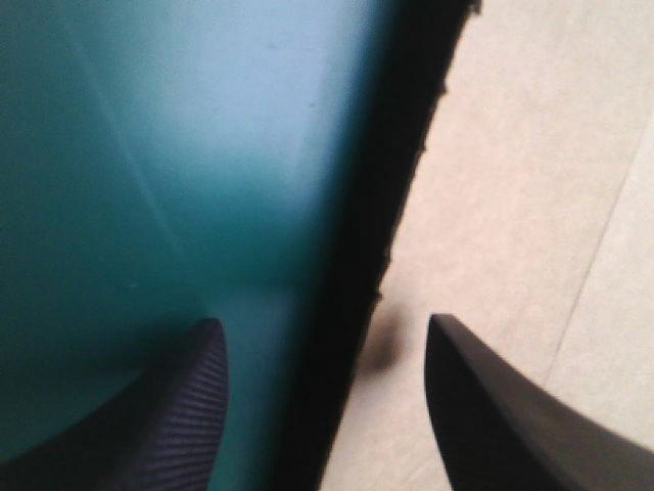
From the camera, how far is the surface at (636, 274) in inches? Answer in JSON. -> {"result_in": 7.7}
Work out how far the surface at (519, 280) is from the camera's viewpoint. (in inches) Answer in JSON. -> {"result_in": 6.4}
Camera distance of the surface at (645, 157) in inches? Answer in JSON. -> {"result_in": 6.8}
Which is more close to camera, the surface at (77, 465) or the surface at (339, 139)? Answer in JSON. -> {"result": "surface at (77, 465)"}
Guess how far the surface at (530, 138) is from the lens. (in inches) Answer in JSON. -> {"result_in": 5.7}
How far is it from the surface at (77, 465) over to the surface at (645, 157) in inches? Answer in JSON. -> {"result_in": 7.3}
